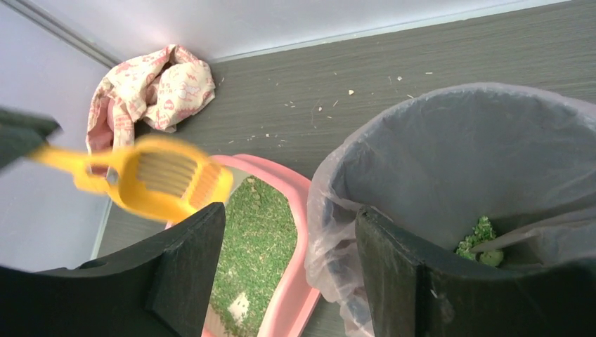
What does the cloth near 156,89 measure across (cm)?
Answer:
18.0 centimeters
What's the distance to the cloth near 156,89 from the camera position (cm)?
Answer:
72.3 centimeters
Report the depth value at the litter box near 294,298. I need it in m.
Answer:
0.396 meters
